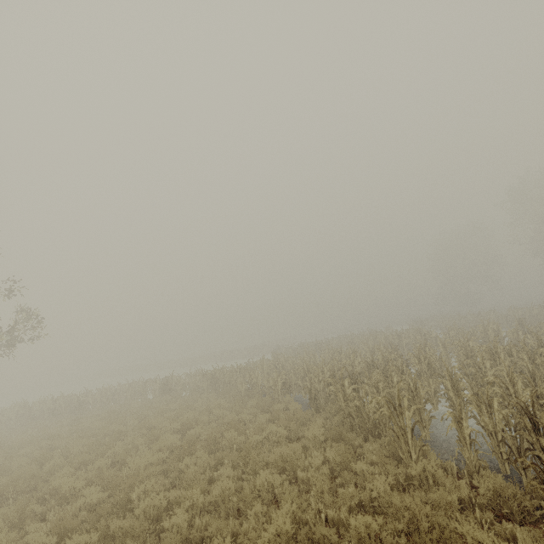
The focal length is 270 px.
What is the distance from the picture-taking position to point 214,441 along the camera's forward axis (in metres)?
9.37

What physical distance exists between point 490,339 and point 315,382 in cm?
1130

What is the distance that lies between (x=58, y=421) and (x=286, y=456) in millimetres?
18296

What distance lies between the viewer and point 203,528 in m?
5.27

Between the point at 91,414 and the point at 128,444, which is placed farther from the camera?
the point at 91,414

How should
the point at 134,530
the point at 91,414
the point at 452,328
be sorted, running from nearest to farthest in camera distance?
the point at 134,530, the point at 91,414, the point at 452,328

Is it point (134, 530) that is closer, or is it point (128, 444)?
point (134, 530)

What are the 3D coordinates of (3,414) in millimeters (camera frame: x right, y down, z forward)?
(-20150, 10698, 20438)

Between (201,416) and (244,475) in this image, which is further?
(201,416)

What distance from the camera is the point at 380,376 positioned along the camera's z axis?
9109mm

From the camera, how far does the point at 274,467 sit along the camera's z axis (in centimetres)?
709

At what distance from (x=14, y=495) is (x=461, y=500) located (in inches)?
469

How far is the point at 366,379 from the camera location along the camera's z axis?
986 centimetres

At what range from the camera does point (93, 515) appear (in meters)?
6.14

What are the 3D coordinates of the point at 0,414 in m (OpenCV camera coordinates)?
(-20.37, 10.68, 20.41)

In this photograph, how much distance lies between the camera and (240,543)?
15.5 feet

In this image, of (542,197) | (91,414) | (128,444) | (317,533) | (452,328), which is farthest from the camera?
(542,197)

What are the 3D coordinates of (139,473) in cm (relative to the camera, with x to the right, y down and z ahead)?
(-362, 553, 746)

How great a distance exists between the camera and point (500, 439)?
19.0ft

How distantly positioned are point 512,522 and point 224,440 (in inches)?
288

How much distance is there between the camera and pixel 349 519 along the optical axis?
454 centimetres
